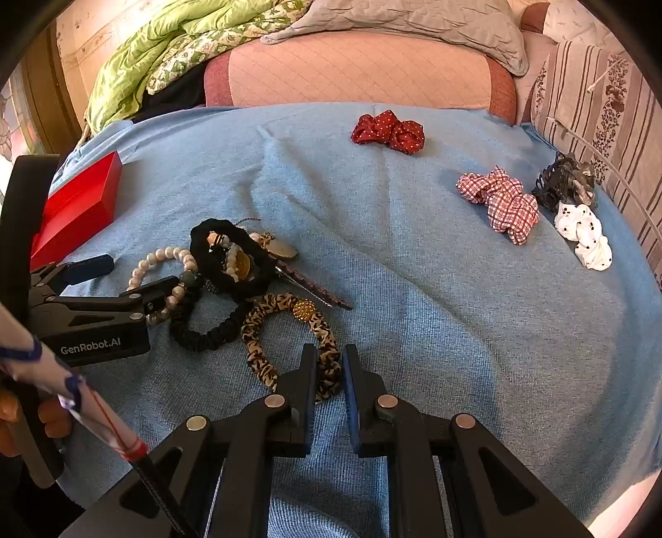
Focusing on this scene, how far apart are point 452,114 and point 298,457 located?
57.9 cm

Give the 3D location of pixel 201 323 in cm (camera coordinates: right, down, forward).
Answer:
(-7.8, 2.4, 14.4)

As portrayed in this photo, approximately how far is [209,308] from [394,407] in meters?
0.126

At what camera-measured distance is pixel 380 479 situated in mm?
91

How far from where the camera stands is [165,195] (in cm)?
24.1

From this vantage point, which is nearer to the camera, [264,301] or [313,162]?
[264,301]

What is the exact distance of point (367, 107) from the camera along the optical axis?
38.5cm

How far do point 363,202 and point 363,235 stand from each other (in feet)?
0.137

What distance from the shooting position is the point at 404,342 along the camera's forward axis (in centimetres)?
13.2

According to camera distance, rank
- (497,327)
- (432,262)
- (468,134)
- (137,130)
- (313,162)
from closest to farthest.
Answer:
1. (497,327)
2. (432,262)
3. (313,162)
4. (468,134)
5. (137,130)

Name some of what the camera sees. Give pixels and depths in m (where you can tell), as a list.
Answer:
- pearl bracelet (161, 265)
- red dotted scrunchie (389, 130): 0.250 m
- leopard-print scrunchie (281, 327): 0.142 m

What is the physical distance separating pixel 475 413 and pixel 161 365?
0.586ft

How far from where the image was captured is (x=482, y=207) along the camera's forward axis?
206mm

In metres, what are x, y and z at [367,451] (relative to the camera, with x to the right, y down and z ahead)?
(0.012, 0.049, 0.063)

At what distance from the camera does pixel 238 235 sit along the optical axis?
156 mm

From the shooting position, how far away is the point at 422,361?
4.88 inches

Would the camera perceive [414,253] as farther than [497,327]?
Yes

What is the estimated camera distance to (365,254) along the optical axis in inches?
6.81
